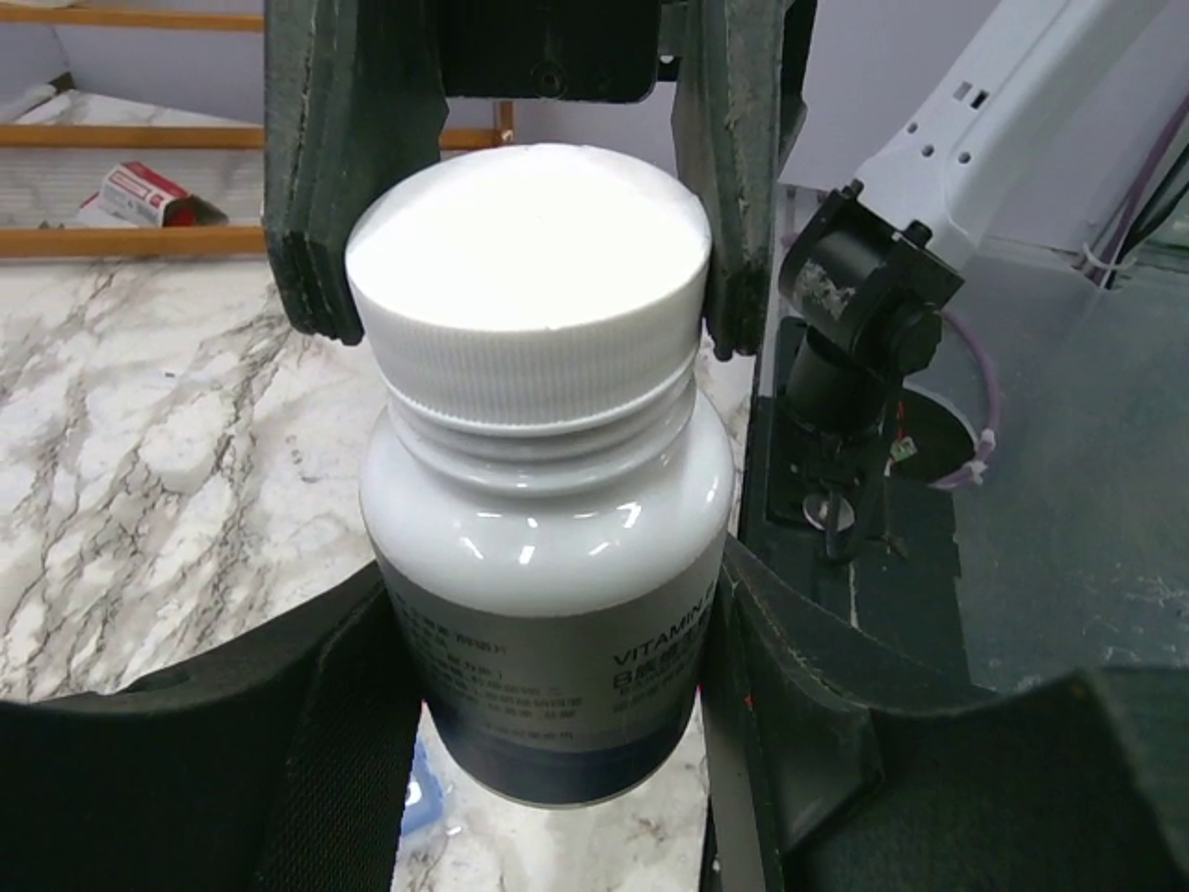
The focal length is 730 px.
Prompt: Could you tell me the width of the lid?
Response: Roughly 1.3 in

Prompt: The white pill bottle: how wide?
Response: Roughly 1.9 in

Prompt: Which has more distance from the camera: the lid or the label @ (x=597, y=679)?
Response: The label

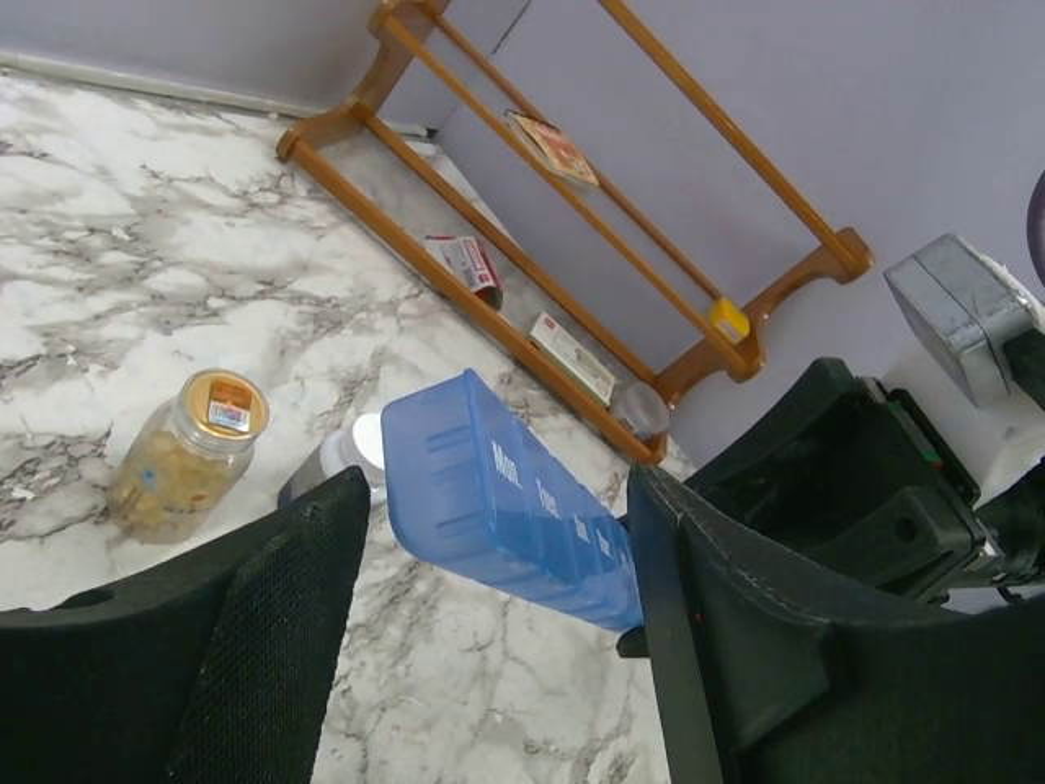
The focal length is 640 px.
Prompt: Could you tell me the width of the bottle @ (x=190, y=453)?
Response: Roughly 1.9 in

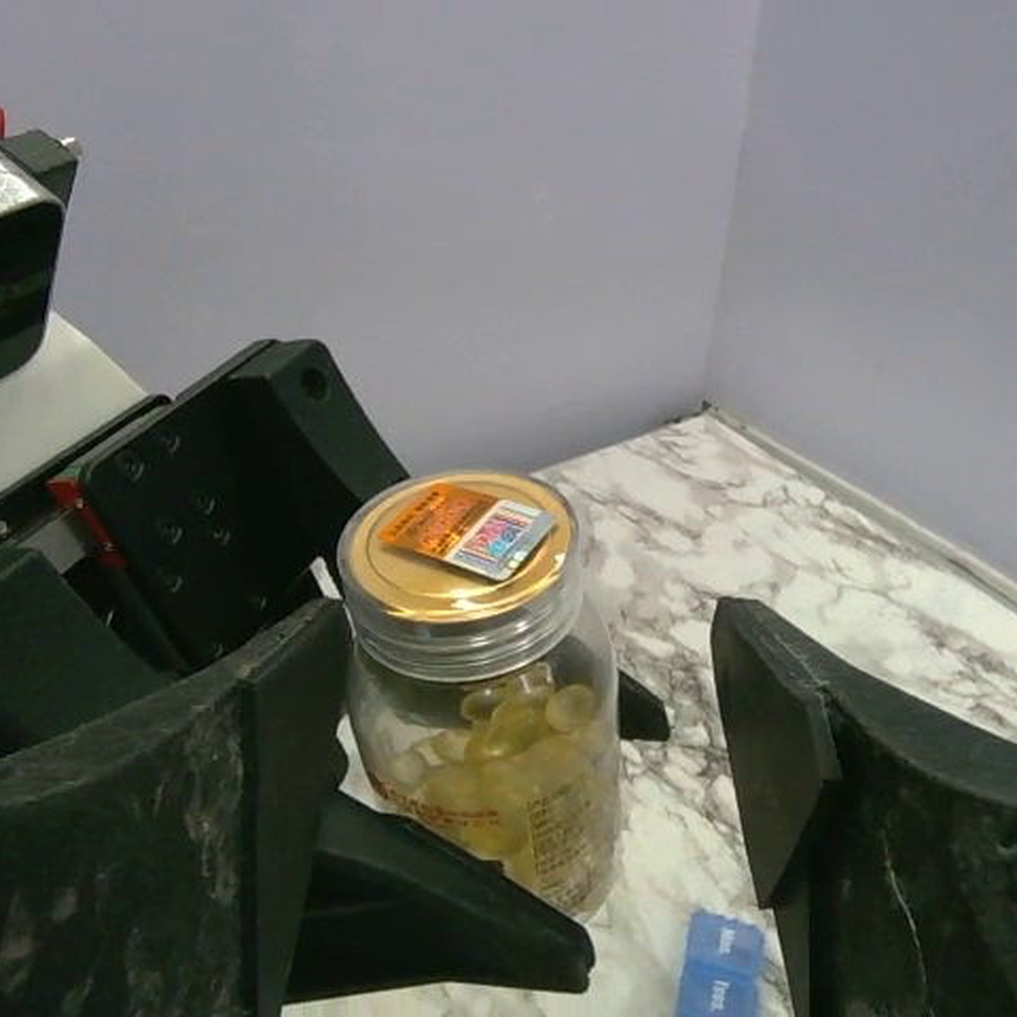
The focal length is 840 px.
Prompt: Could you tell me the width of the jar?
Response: Roughly 1.9 in

